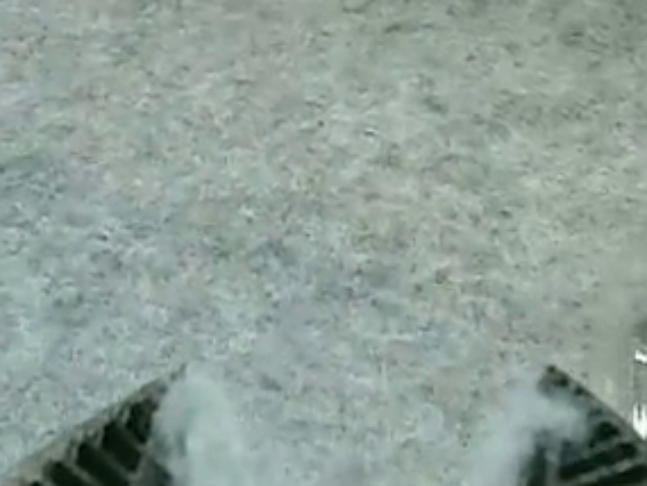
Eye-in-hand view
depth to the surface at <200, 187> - 24cm
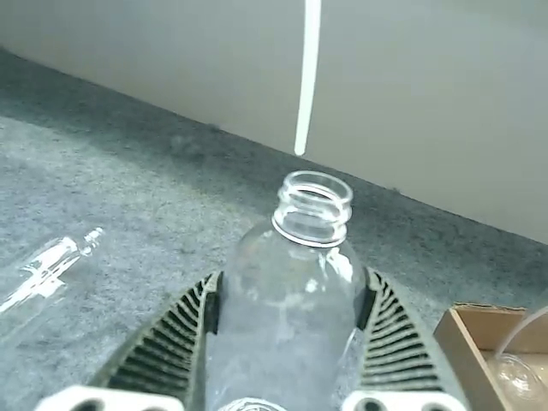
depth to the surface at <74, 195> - 34cm
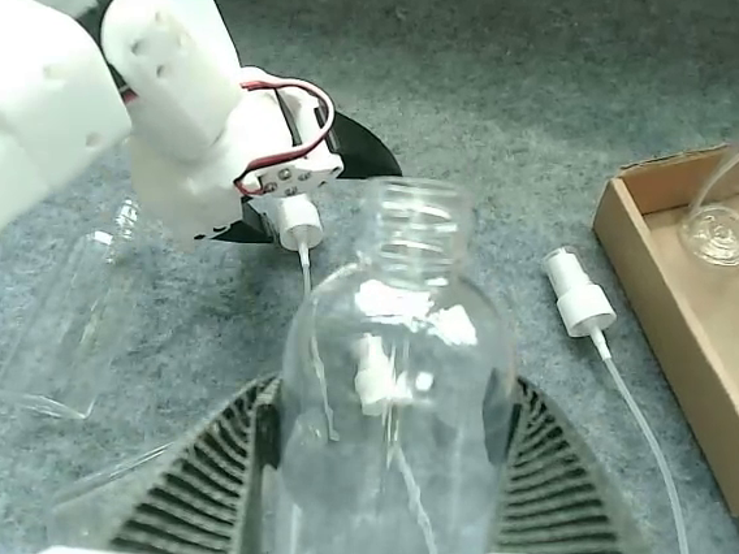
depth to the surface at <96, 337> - 30cm
